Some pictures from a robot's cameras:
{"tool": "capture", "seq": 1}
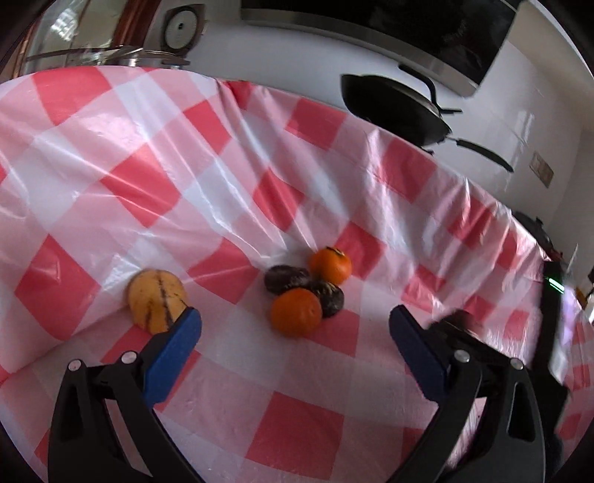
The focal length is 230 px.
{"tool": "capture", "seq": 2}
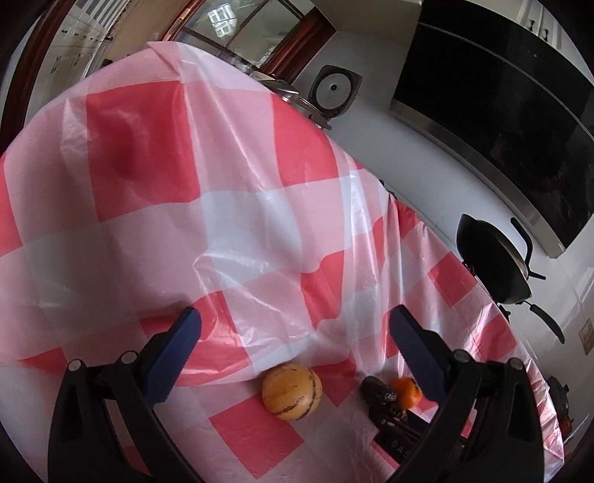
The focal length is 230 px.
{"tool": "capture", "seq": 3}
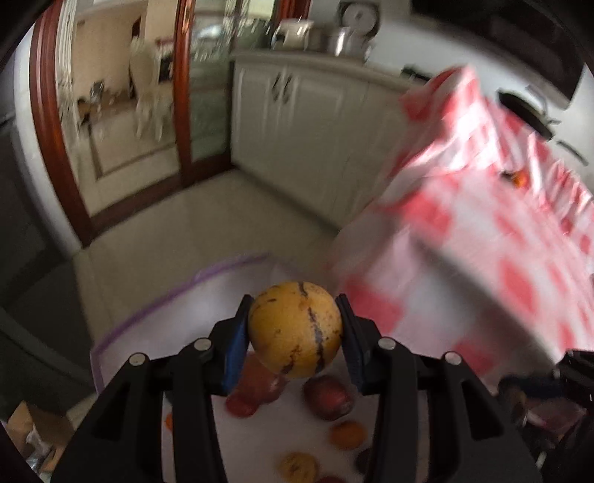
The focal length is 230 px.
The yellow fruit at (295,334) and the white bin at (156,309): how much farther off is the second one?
11.1 cm
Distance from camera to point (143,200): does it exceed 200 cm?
no
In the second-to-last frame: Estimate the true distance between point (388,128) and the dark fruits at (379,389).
97.8 cm
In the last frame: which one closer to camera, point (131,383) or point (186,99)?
point (131,383)
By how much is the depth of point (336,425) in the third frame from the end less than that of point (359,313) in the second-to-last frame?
9.4 cm
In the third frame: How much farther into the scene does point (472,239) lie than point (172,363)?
8.2 cm
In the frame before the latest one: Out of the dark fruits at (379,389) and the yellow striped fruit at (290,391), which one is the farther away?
the dark fruits
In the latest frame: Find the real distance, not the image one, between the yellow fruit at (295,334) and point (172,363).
5.0 cm
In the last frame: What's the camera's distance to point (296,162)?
102.1 cm
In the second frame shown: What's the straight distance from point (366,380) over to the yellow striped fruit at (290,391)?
12.6 cm
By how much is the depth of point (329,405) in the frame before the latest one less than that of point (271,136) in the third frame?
87.0 cm
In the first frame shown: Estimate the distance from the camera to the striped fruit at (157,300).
12.1 cm
